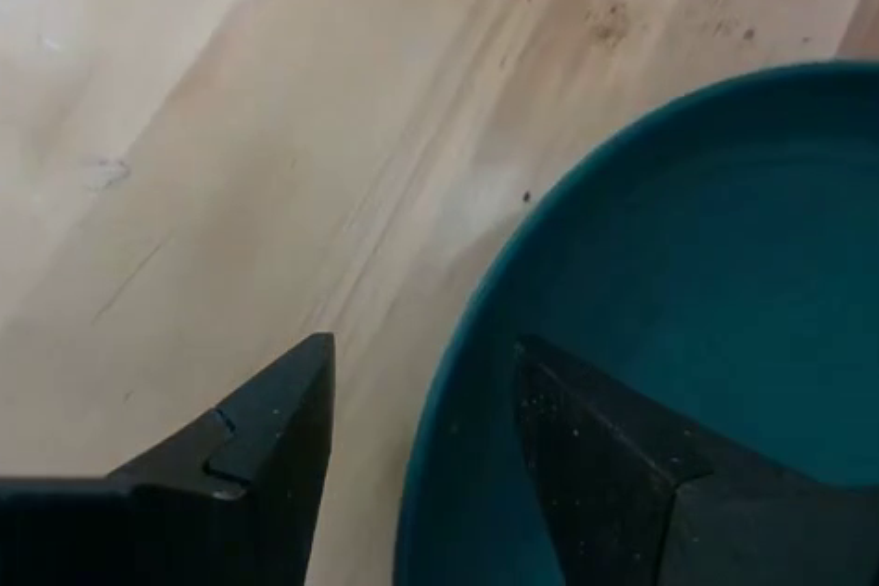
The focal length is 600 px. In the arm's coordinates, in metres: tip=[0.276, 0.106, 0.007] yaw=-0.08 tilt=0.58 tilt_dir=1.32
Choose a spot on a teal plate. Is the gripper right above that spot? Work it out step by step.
Teal plate: at (737, 258)
Where the gripper would land: (416, 365)
Gap right in the image ≈ 0.072 m
Gap up in the image ≈ 0.023 m
Image right, in the arm's axes = (cos(yaw), sin(yaw)) = (cos(-0.08), sin(-0.08)) = (0.997, -0.080)
Image up, in the arm's axes = (-sin(yaw), cos(yaw)) = (0.080, 0.997)
Move = gap right · image right + gap up · image up = 0.072 · (0.997, -0.080) + 0.023 · (0.080, 0.997) = (0.074, 0.017) m
Goal = tip + move = (0.276, 0.106) + (0.074, 0.017) = (0.350, 0.123) m
Distance to move = √(0.074² + 0.017²) = 0.076 m
Lined up (within 0.02 m)? 0.076 ≥ 0.02, so no
